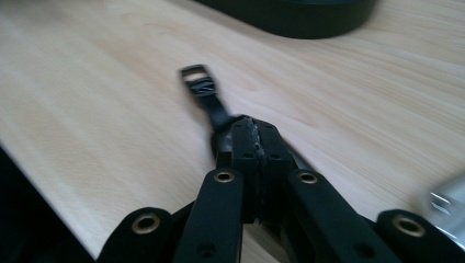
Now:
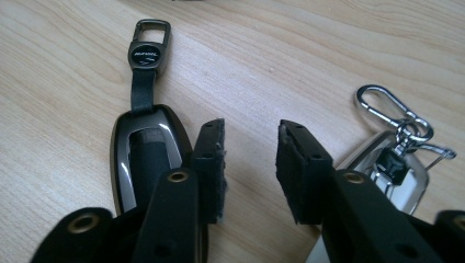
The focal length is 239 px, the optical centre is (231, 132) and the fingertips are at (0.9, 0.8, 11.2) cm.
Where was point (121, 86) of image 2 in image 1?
[254, 92]
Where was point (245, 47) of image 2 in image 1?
[355, 73]
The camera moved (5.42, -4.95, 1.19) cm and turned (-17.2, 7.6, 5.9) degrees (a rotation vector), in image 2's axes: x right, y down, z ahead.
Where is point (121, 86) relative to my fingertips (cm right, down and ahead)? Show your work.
Same point in image 1: (254, 92)
Lens distortion: small
With the camera's turn undone = (254, 92) rotated by (17.2, -7.6, -5.9) degrees = (214, 11)
Disparity in x = 214 - 121 = 93 px
Pixels from centre = 214 - 231 = -17 px
Depth = (focal length * move right - pixels from centre * move ahead) / disparity = (239 * 5.42 - (-17) * 1.19) / 93 = (1295.38 - (-20.23)) / 93 = 1315.61 / 93 = 14.1 cm
Right of the camera = (x - centre x) * depth / focal length = (121 - 231) * 14.1 / 239 = -6.5 cm
Down from the camera = (y - centre y) * depth / focal length = (86 - 132) * 14.1 / 239 = -2.7 cm
Offset = (right, down, depth) - fingertips = (-6.5, -2.7, 14.1) - (0.9, 0.8, 11.2) = (-7.4, -3.5, 2.9) cm
Is that point where the fingertips would close? no
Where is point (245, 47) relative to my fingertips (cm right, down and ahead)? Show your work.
Same point in image 1: (355, 73)
Lens distortion: small
With the camera's turn undone = (355, 73) rotated by (17.2, -7.6, -5.9) degrees = (320, -18)
Disparity in x = 320 - 245 = 75 px
Pixels from centre = 320 - 231 = 89 px
Depth = (focal length * move right - pixels from centre * move ahead) / disparity = (239 * 5.42 - 89 * 1.19) / 75 = (1295.38 - 105.91) / 75 = 1189.47 / 75 = 15.9 cm
Right of the camera = (x - centre x) * depth / focal length = (245 - 231) * 15.9 / 239 = 0.9 cm
Down from the camera = (y - centre y) * depth / focal length = (47 - 132) * 15.9 / 239 = -5.7 cm
Offset = (right, down, depth) - fingertips = (0.9, -5.7, 15.9) - (0.9, 0.8, 11.2) = (0.0, -6.5, 4.7) cm
Is that point where the fingertips would close? no
